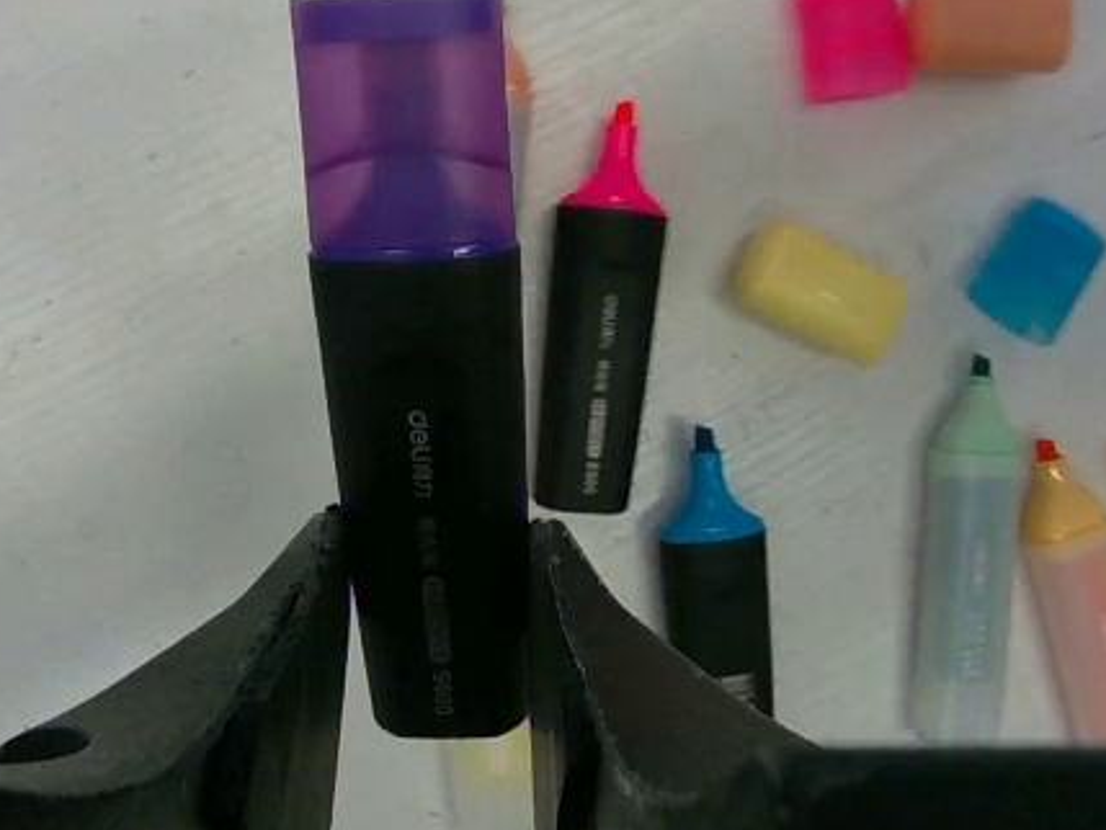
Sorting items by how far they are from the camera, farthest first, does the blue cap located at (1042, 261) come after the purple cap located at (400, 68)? no
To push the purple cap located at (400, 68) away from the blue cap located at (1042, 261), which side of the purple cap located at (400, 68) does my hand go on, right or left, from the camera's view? right
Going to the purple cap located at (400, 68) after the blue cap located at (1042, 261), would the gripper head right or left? left
